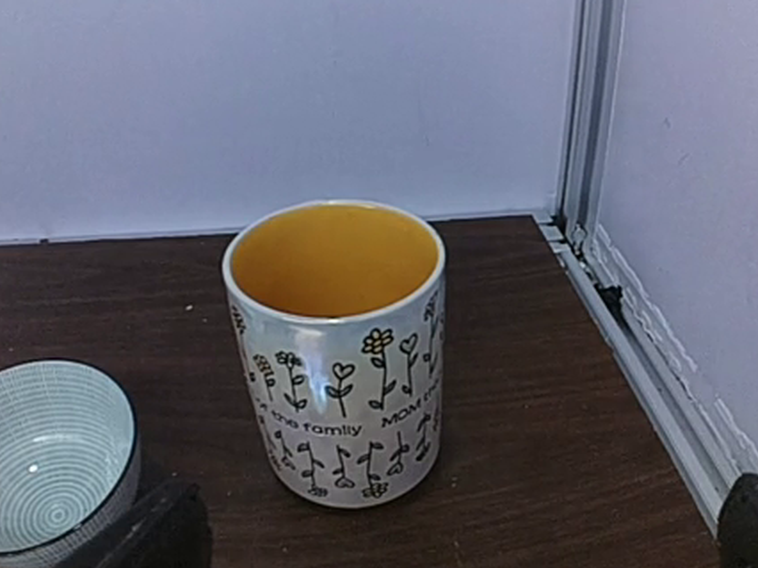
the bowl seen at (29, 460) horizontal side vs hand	left
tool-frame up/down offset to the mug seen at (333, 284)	5.9 cm down
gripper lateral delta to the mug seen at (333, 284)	5.7 cm left
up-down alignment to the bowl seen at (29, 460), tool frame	12.1 cm down
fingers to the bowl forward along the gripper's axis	9.3 cm
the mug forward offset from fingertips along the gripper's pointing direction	17.3 cm
